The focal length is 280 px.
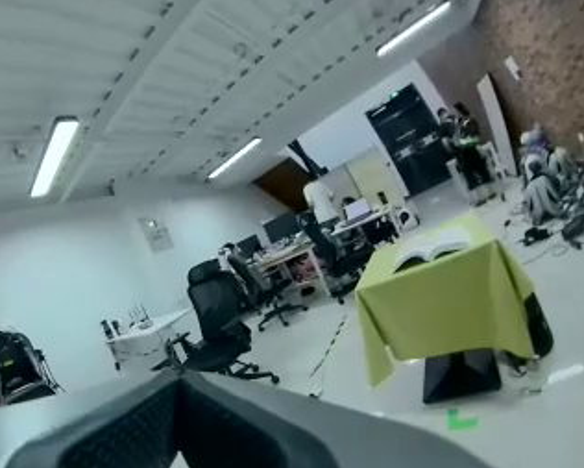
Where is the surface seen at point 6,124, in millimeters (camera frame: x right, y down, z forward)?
(-2306, -1014, 1462)

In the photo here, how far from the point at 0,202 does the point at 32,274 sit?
1044mm

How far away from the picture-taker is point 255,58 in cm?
301.1

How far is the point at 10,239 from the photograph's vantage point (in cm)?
212.6

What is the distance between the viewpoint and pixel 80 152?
242.1cm

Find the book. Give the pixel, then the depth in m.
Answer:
[433,250], 1.207 m

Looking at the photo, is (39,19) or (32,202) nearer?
(39,19)

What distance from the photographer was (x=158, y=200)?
4.297 m

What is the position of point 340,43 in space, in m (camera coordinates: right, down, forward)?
(0.852, -2.616, 3.748)

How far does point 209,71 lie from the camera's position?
273.8 centimetres

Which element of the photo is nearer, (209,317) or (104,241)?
(209,317)

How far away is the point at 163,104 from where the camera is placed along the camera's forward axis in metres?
2.810

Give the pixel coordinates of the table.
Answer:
[451, 298]

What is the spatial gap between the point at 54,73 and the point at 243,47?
1.909m

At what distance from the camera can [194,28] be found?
2.030 meters

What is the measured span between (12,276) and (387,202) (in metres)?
4.788

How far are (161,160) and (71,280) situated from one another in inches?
91.40

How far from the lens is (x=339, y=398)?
1788 millimetres

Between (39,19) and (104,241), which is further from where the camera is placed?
(104,241)
